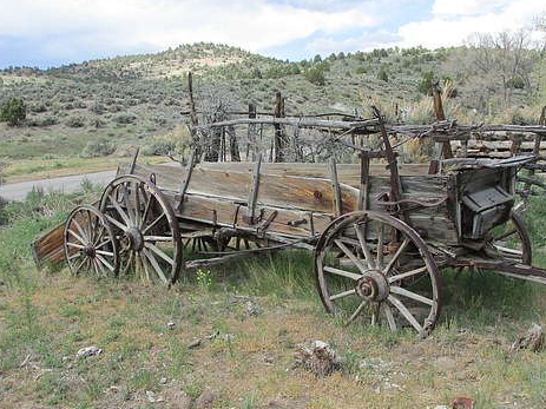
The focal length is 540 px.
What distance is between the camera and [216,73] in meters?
50.9

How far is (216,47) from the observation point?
7835 centimetres

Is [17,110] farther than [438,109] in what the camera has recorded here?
Yes

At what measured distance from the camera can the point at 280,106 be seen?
816 centimetres

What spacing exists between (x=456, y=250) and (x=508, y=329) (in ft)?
2.89

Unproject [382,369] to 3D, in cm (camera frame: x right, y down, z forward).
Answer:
(87, 131, 423)

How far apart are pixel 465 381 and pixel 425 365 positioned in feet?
1.21

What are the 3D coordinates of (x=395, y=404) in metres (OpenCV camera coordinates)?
(0.85, 1.39, 3.69)

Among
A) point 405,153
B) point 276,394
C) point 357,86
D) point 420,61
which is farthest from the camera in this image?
point 420,61

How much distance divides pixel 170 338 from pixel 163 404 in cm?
119

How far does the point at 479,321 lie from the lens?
4949 mm

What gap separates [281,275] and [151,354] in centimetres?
219

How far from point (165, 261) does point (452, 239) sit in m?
3.88

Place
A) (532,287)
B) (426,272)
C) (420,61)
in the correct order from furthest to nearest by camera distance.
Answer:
1. (420,61)
2. (532,287)
3. (426,272)

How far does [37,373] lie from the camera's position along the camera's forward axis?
483cm

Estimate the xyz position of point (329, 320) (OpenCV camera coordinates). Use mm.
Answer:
(560, 1141, 5281)

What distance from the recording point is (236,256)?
23.6 feet

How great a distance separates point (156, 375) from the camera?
454 cm

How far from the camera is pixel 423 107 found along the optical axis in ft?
46.7

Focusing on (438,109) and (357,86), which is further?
(357,86)

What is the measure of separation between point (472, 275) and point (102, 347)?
396cm

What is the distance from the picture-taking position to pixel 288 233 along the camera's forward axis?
568 cm

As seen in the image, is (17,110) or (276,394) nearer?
(276,394)
